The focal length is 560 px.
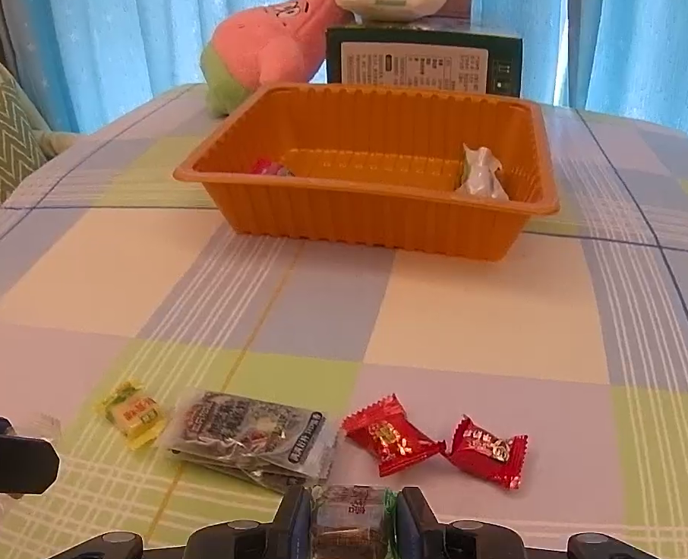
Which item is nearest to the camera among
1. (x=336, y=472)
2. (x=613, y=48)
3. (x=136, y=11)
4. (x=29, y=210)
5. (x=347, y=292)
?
(x=336, y=472)

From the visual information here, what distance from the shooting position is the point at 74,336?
0.35 metres

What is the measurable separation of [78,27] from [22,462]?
139.2 centimetres

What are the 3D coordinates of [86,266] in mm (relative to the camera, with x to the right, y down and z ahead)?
(-205, -15, 422)

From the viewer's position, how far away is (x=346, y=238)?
0.42m

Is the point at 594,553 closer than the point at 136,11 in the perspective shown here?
Yes

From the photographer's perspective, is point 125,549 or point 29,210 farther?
point 29,210

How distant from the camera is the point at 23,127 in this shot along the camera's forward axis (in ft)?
3.72

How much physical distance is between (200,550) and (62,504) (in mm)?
210

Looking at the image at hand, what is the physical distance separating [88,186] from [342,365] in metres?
0.38

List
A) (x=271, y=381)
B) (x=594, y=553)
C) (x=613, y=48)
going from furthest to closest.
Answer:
(x=613, y=48) → (x=271, y=381) → (x=594, y=553)

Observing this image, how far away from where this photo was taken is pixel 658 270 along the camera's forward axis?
0.40 metres

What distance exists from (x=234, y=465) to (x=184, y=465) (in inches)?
1.30

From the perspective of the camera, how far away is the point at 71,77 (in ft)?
4.29

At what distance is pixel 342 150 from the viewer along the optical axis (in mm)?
560

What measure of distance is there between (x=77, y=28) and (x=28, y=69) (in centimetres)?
22.7

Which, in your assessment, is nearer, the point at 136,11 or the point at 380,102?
the point at 380,102

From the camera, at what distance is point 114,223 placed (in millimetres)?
478

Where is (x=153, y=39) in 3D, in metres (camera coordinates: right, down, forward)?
(-0.418, -0.545, 1.140)

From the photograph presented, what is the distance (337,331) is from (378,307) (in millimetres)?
35

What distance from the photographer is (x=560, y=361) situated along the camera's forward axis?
319 millimetres

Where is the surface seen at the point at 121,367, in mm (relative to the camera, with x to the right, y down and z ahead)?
(-135, 50, 324)

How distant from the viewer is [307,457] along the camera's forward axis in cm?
24.2
